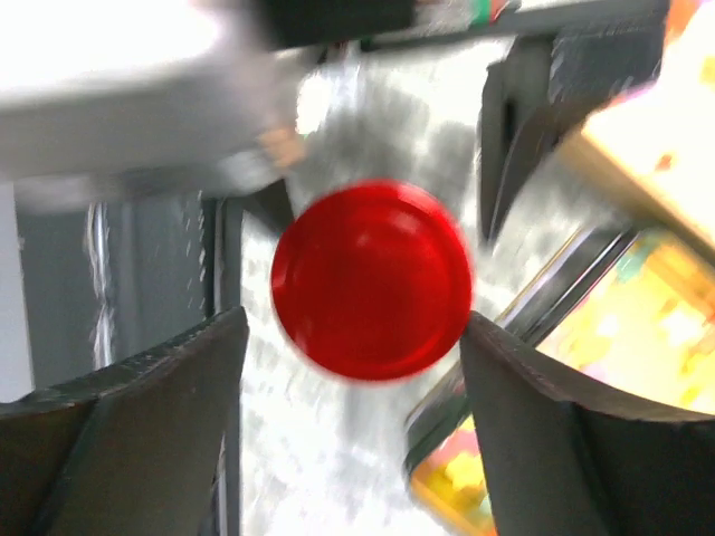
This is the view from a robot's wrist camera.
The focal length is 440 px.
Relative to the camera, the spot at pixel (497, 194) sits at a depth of 17 centimetres.
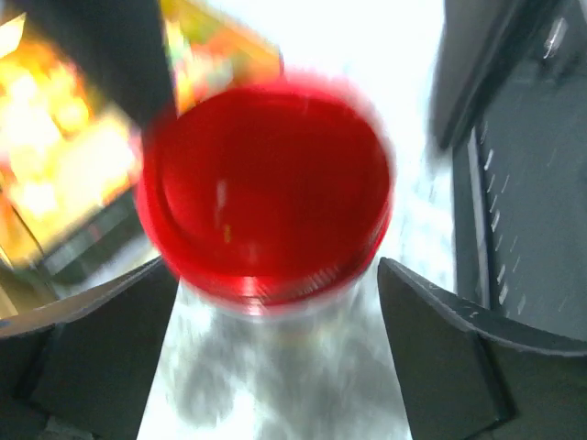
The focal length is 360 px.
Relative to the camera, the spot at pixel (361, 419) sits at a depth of 17 centimetres.
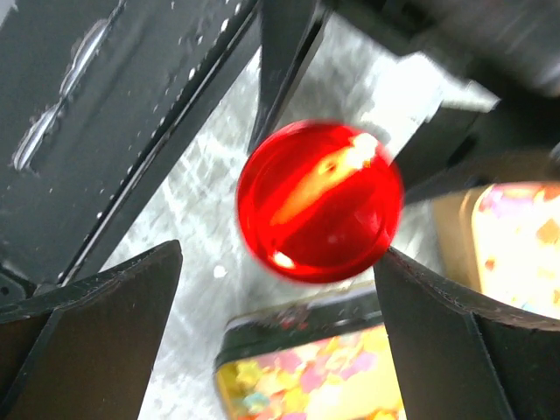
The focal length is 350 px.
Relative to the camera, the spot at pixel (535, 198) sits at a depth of 24 centimetres.
